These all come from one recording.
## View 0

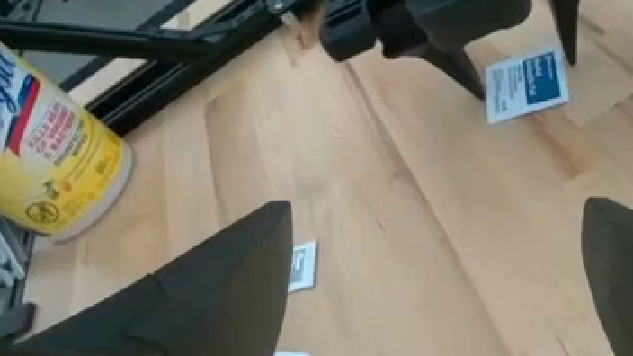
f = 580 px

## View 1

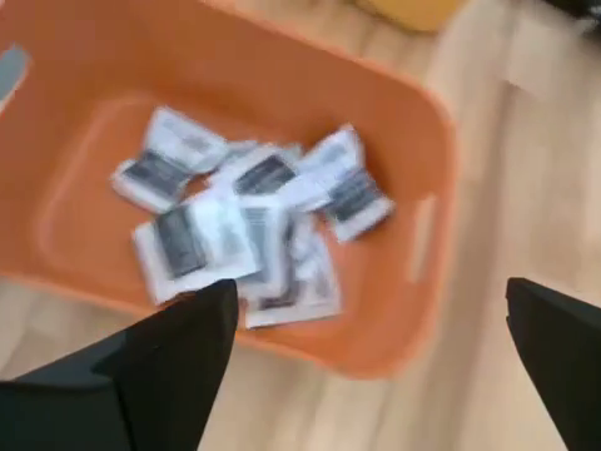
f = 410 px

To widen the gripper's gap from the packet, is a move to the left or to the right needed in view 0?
left

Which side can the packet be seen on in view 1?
left

